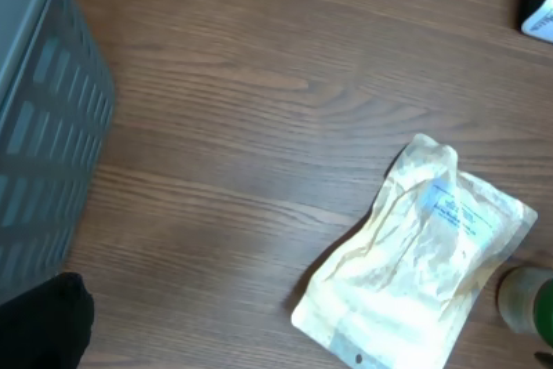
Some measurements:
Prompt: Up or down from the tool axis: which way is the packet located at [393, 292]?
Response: down

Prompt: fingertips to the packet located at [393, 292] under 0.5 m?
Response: yes

